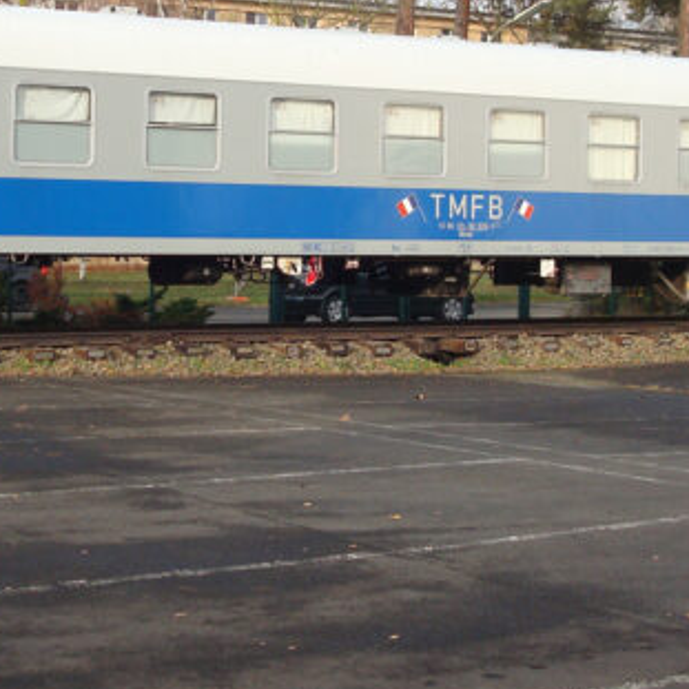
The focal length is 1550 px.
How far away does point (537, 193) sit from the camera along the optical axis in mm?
19143

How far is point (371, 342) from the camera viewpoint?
17852 millimetres

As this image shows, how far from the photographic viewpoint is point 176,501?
8.83 meters

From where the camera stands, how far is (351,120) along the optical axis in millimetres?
17814

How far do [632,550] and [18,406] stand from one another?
6500 mm

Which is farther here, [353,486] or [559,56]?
[559,56]

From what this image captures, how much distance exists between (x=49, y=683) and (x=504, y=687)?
1.58 meters

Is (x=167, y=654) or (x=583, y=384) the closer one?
(x=167, y=654)

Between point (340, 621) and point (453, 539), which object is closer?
point (340, 621)

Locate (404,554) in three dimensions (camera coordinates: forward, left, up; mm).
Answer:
(7625, -285, -1013)

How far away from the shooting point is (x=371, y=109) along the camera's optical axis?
58.8ft

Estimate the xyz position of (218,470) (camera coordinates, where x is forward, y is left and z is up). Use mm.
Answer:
(9919, 806, -802)

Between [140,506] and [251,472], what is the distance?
132cm

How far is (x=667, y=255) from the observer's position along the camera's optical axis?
20454mm

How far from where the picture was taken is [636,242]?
20.0m

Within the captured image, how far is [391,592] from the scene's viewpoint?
6874 mm

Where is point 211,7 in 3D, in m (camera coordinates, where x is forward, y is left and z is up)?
(52.11, 4.53, 11.51)

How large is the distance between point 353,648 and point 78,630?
42.7 inches

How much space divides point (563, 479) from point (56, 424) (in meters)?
4.11

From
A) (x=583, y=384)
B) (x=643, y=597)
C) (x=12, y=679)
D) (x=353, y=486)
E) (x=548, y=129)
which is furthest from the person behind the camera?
(x=548, y=129)

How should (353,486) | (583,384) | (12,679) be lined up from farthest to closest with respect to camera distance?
1. (583,384)
2. (353,486)
3. (12,679)

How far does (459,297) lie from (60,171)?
598 cm

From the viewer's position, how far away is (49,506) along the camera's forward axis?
861 cm
